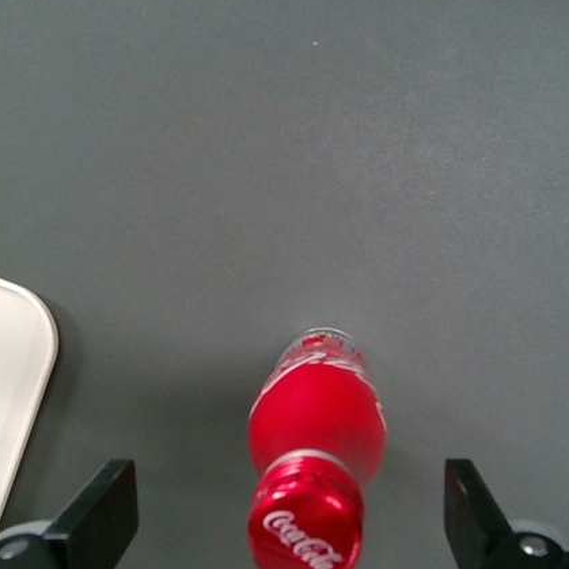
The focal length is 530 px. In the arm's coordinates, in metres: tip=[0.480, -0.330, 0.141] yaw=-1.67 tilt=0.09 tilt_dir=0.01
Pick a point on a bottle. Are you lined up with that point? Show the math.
Bottle: at (315, 423)
Where the gripper would land: (284, 468)
Offset right in the picture ≈ 0.009 m
Offset up in the picture ≈ 0.015 m
Picture right, in the arm's axes = (cos(yaw), sin(yaw)) = (cos(-1.67), sin(-1.67)) = (-0.099, -0.995)
Picture up, in the arm's axes = (-sin(yaw), cos(yaw)) = (0.995, -0.099)
Move = offset right * picture right + offset up * picture up = 0.009 * (-0.099, -0.995) + 0.015 * (0.995, -0.099) = (0.014, -0.010) m
Goal = tip + move = (0.480, -0.330) + (0.014, -0.010) = (0.494, -0.340) m
Length of the move = sqrt(0.014^2 + (-0.010)^2) = 0.017 m
Lined up (within 0.02 m)? 0.017 < 0.02, so yes
